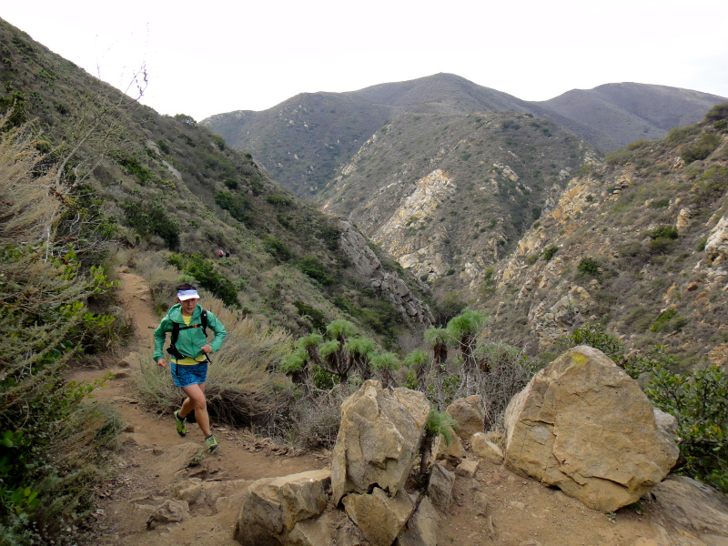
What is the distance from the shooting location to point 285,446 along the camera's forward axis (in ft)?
12.0

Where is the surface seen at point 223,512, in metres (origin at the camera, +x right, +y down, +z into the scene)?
(-0.97, 1.65, 2.46)

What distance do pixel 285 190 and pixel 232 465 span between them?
3091cm

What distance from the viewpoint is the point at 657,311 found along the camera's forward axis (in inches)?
530

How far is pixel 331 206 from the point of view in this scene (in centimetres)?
5547

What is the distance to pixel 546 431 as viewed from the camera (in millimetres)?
2840

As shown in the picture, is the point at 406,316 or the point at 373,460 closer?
the point at 373,460

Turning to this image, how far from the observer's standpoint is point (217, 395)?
4102 millimetres

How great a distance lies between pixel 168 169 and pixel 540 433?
2216 cm

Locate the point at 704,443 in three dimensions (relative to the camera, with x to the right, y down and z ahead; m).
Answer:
(2.87, 1.44, 3.01)

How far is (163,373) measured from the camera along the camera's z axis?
164 inches

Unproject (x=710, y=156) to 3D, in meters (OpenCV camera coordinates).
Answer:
(16.60, -5.61, 17.11)

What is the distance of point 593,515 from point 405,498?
4.42 feet

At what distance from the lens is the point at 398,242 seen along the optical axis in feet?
140

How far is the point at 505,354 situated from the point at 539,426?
229cm

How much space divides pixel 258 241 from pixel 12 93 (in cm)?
1161

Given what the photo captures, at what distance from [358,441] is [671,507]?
7.25 ft

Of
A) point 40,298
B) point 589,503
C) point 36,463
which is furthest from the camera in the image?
point 589,503

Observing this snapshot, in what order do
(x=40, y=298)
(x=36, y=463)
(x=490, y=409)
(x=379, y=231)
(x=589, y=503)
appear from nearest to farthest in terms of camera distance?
(x=36, y=463) → (x=40, y=298) → (x=589, y=503) → (x=490, y=409) → (x=379, y=231)

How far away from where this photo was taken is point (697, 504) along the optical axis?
2.48 m

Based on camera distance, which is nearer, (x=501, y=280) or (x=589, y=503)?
(x=589, y=503)

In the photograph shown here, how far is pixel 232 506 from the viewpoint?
252 cm
